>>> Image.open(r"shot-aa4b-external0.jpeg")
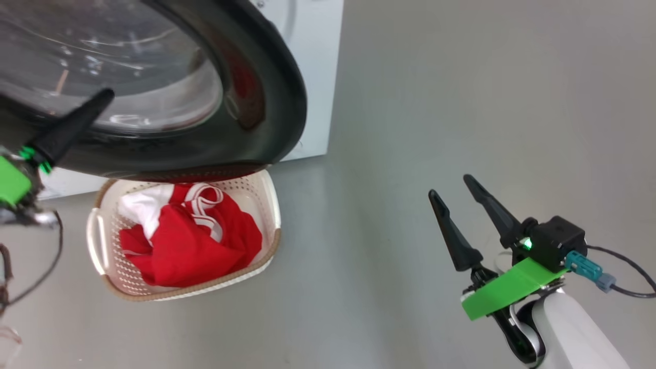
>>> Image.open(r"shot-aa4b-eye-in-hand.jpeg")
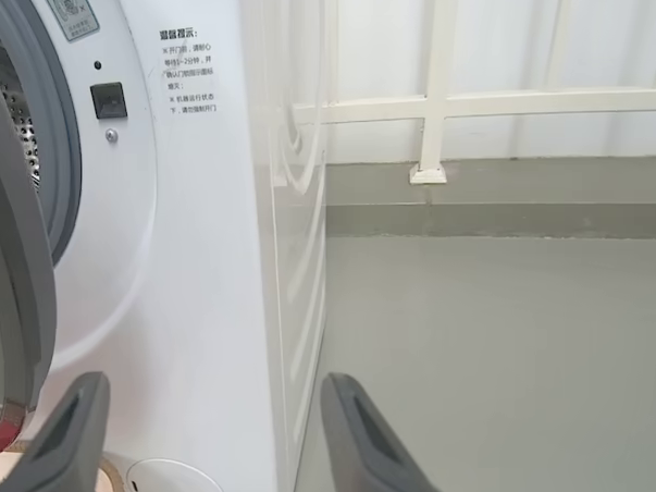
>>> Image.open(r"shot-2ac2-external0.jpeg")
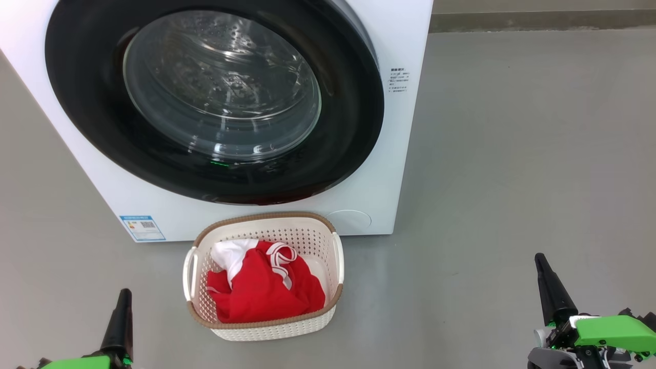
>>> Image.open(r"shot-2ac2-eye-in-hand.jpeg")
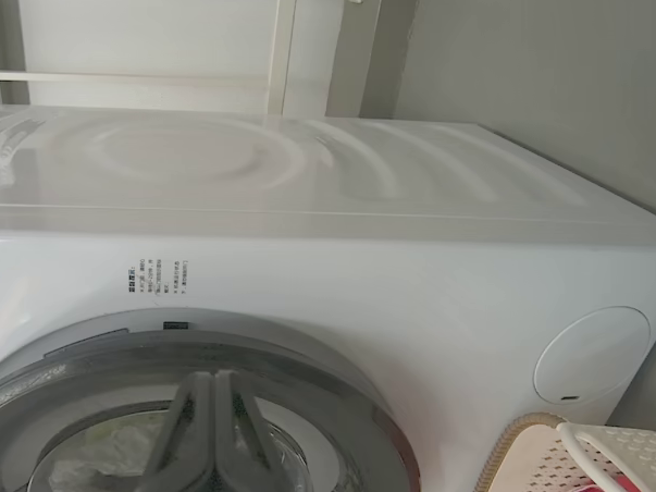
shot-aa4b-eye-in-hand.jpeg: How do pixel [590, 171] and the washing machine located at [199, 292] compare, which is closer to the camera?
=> washing machine located at [199, 292]
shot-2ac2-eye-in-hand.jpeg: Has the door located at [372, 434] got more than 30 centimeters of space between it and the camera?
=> Yes
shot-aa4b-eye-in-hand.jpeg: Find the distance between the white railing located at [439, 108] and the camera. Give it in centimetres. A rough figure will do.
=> 104
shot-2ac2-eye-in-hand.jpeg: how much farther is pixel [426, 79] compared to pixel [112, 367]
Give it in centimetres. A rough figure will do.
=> 59
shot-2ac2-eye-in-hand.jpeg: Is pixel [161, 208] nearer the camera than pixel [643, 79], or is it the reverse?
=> pixel [161, 208]
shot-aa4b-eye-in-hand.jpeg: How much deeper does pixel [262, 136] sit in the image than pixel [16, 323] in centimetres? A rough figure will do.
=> 11
